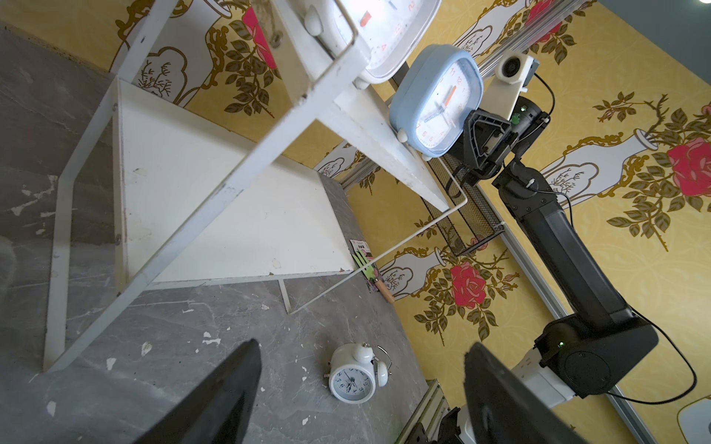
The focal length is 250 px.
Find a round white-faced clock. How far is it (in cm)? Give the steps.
Pixel: (359, 372)
Edges: (331, 392), (374, 355)
Size in the image = √((374 − 331)² + (392 − 355)²) = 57 px
Physical size ≈ 9.7 cm
Depth = focal length × physical size ÷ size in the image = 250 × 9.7 ÷ 57 = 42.5 cm
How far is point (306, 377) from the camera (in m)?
0.416
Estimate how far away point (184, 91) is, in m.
0.521
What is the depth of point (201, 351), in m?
0.316
